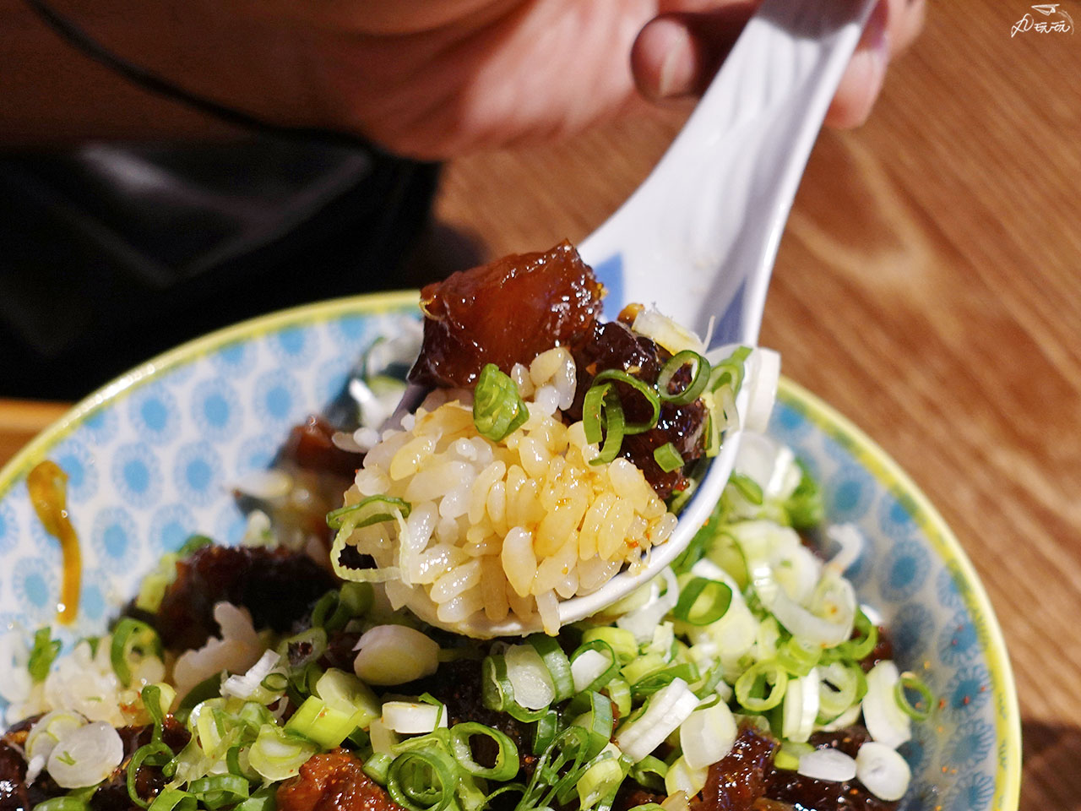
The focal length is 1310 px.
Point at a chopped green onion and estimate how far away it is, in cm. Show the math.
Pixel: (369, 512)
Edges: (327, 520), (411, 505)
Span in the image = √((411 − 327)² + (520 − 505)²) = 85 px
True span ≈ 1.1 cm
Depth = focal length × true span ÷ span in the image = 1310 × 1.1 ÷ 85 = 17.0 cm
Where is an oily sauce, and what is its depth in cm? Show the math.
Pixel: (58, 529)
Edges: (43, 462), (73, 620)
Span in the image = √((73 − 43)² + (620 − 462)²) = 161 px
True span ≈ 2.5 cm
Depth = focal length × true span ÷ span in the image = 1310 × 2.5 ÷ 161 = 20.3 cm
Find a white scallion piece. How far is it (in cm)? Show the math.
Pixel: (657, 719)
Edges: (624, 753), (690, 688)
Span in the image = √((690 − 624)² + (753 − 688)²) = 93 px
True span ≈ 1.3 cm
Depth = focal length × true span ÷ span in the image = 1310 × 1.3 ÷ 93 = 18.3 cm
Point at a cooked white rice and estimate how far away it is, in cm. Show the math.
Pixel: (504, 504)
Edges: (344, 501), (672, 517)
Span in the image = √((672 − 344)² + (517 − 501)²) = 328 px
True span ≈ 4.2 cm
Depth = focal length × true span ÷ span in the image = 1310 × 4.2 ÷ 328 = 16.8 cm
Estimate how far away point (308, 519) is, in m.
0.219
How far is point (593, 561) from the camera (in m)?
0.169
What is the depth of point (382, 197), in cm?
27.4
